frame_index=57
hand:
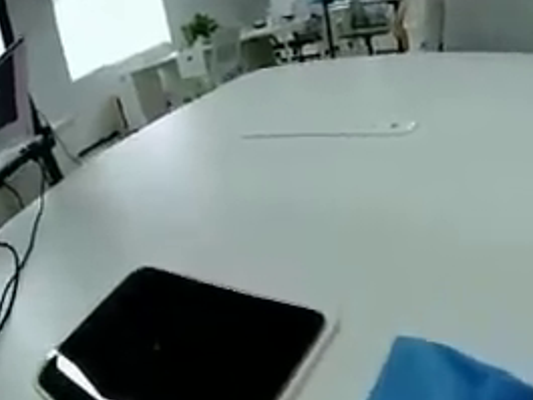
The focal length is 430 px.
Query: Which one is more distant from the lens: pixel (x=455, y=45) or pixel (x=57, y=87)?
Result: Pixel (x=57, y=87)
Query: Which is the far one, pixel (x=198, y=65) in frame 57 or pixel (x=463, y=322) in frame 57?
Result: Pixel (x=198, y=65) in frame 57
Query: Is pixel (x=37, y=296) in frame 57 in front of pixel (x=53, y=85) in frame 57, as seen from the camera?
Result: Yes
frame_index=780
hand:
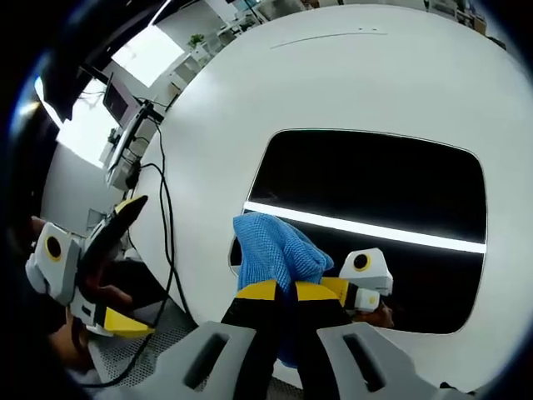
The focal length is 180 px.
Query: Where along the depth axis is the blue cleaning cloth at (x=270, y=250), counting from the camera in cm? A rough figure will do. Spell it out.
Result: Eleven centimetres
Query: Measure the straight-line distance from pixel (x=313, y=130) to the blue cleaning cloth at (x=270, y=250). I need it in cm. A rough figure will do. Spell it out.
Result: Thirteen centimetres
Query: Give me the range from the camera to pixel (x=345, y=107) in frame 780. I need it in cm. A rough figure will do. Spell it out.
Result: Seventeen centimetres
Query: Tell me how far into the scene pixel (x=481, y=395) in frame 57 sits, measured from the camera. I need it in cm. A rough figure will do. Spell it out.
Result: Seventeen centimetres
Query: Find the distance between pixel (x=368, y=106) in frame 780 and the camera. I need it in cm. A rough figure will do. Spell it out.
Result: Fifteen centimetres
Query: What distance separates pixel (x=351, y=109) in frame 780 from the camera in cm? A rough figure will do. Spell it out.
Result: Sixteen centimetres
